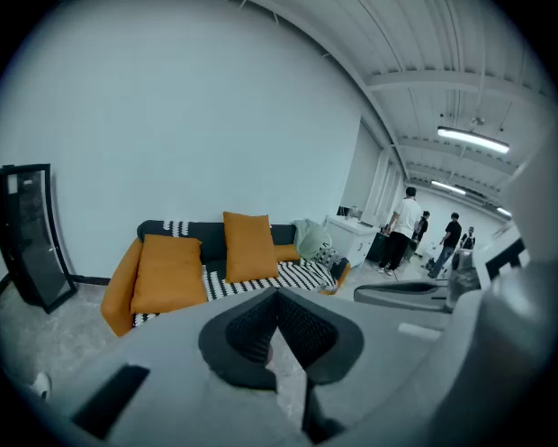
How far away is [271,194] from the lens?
1.257 metres

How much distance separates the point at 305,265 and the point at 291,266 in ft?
0.525

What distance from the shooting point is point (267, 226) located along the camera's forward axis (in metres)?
1.131

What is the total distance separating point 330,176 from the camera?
1.625 meters

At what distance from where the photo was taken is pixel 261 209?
4.108ft

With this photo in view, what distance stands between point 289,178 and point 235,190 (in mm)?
549

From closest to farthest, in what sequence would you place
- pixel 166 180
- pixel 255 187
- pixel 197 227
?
pixel 166 180
pixel 197 227
pixel 255 187

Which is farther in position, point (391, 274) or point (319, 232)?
point (391, 274)

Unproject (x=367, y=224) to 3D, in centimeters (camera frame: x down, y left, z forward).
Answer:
(2.7, -165.9, 229.2)

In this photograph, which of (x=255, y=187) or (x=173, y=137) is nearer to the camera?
(x=173, y=137)

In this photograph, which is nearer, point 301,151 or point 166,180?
point 166,180

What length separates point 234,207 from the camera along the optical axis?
1107 mm

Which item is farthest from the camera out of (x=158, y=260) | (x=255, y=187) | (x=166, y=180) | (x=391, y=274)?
(x=391, y=274)

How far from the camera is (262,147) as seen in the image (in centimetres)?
105.2

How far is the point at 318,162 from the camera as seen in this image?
1439mm

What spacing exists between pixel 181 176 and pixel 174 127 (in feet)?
1.129

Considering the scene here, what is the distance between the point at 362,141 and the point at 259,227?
2597mm

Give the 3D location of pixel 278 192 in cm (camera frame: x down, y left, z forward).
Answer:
(-30.1, 0.4, 129.1)

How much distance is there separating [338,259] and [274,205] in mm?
813

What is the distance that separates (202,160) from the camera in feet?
2.787

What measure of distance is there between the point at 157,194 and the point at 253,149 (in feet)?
2.643

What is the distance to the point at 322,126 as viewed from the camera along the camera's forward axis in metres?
1.300

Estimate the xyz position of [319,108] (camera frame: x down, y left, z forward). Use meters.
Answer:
(-1.254, -0.441, 1.192)
